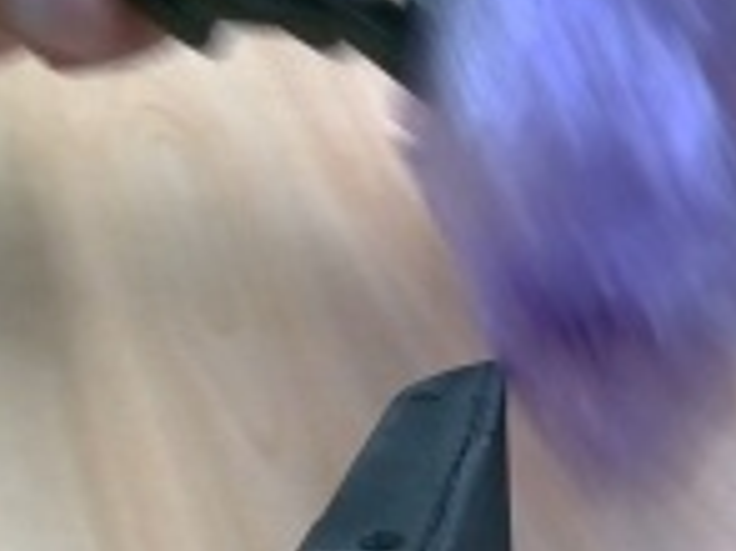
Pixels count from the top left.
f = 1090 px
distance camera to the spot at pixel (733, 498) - 264 mm
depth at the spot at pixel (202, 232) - 352 mm
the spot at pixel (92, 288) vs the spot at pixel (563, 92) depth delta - 167 mm
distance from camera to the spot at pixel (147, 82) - 423 mm
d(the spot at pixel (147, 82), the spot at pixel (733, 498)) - 261 mm
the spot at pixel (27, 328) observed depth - 317 mm
